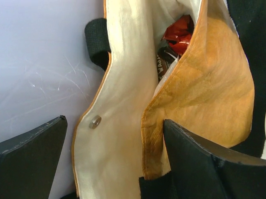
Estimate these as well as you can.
the spot at pixel x=24, y=115 camera range:
126 mm
the spot at pixel x=242, y=92 camera range:
210 mm
the canvas tote at x=210, y=95 camera range:
182 mm
the spot at pixel x=255, y=186 camera range:
53 mm
the spot at pixel x=84, y=171 camera range:
154 mm
the spot at pixel x=102, y=43 camera range:
158 mm
